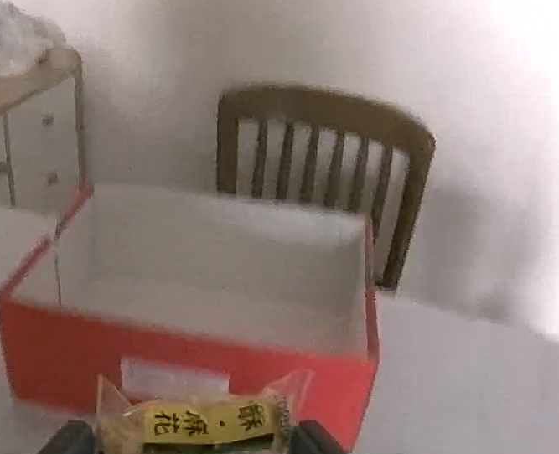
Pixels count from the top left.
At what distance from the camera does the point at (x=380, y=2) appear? 1.2 m
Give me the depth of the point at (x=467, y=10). 1.1 m
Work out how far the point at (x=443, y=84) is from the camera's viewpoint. 1.2 m
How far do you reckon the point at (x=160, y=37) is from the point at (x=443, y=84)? 0.6 m
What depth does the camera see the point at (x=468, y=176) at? 1.3 m
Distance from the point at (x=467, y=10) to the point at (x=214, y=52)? 0.5 m
